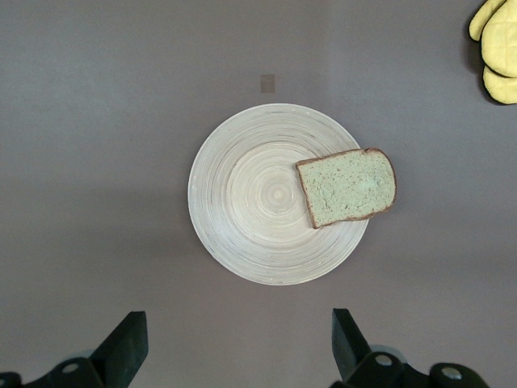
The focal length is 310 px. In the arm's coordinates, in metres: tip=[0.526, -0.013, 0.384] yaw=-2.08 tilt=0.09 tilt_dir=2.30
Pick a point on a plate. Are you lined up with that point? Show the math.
Plate: pixel (259, 202)
Spot straight below the gripper: (261, 195)
Error right in the image ≈ -0.003 m
Error up in the image ≈ -0.012 m
Image right, in the arm's axes = (cos(yaw), sin(yaw)) = (cos(-2.08), sin(-2.08)) = (-0.487, -0.873)
Image up, in the arm's axes = (-sin(yaw), cos(yaw)) = (0.873, -0.487)
Move = error right · image right + error up · image up = -0.003 · (-0.487, -0.873) + (-0.012) · (0.873, -0.487) = (-0.009, 0.008) m
New position = tip + move = (0.526, -0.013) + (-0.009, 0.008) = (0.517, -0.005) m
Distance to move = √((-0.009)² + 0.008²) = 0.012 m
Lined up (within 0.02 m)? 0.012 < 0.02, so yes
